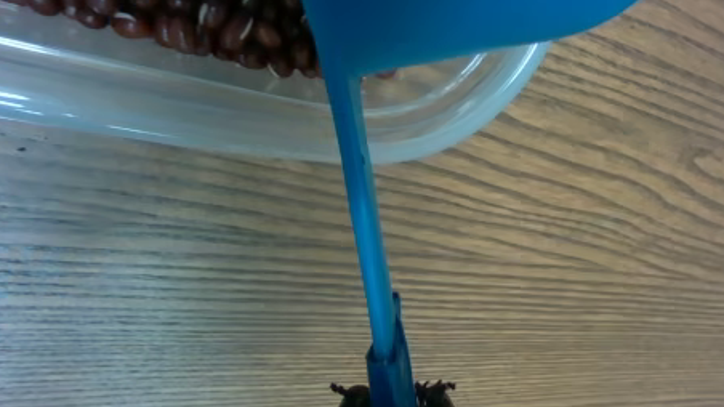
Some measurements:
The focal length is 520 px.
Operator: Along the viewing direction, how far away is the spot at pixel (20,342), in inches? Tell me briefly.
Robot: From the viewpoint of this photo, the spot at pixel (20,342) is 7.1 in away.
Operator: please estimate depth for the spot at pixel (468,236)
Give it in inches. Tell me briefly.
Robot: The z-distance from the camera to the spot at pixel (468,236) is 8.6 in.
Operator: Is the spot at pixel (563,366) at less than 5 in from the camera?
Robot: nope
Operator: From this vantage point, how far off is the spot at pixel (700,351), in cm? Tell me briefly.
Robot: The spot at pixel (700,351) appears at a camera distance of 31.7 cm.
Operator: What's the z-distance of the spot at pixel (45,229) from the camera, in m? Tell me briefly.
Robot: The spot at pixel (45,229) is at a depth of 0.168 m.
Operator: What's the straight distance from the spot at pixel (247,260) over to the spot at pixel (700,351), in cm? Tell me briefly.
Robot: Going straight from the spot at pixel (247,260) to the spot at pixel (700,351) covers 30.3 cm.
